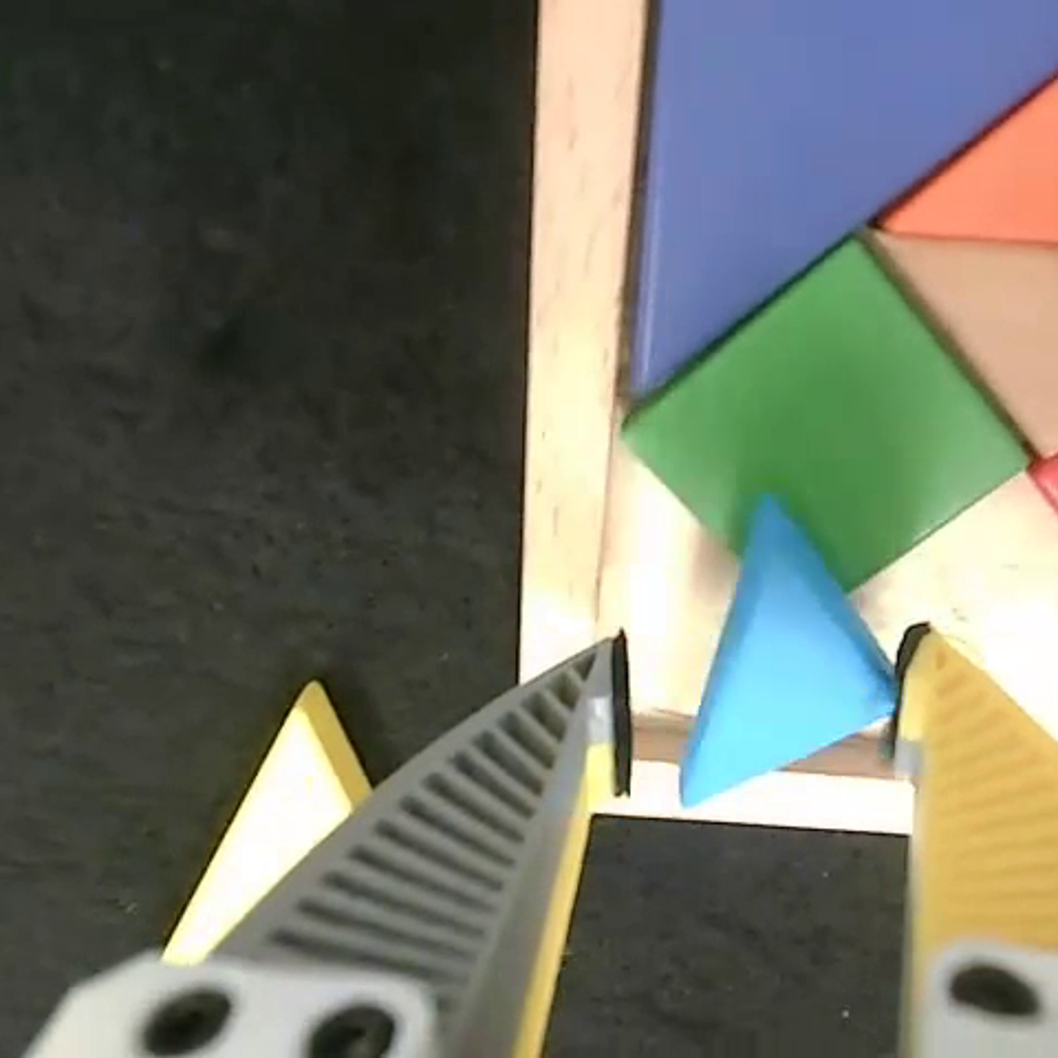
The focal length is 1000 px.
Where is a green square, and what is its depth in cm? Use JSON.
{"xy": [832, 419], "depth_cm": 11.7}
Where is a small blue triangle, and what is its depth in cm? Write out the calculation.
Pixel: (783, 642)
Edge pixels: (716, 649), (894, 699)
Size in the image = sqrt((894 - 716)^2 + (699 - 649)^2) = 185 px
Physical size: about 2.2 cm
Distance from the camera = focal length * physical size / size in the image = 1000 * 2.2 / 185 = 11.9 cm
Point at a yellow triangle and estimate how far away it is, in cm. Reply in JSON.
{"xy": [265, 834], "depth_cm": 15.6}
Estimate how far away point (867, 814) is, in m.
0.147
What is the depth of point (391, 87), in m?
0.111
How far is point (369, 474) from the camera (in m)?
0.132
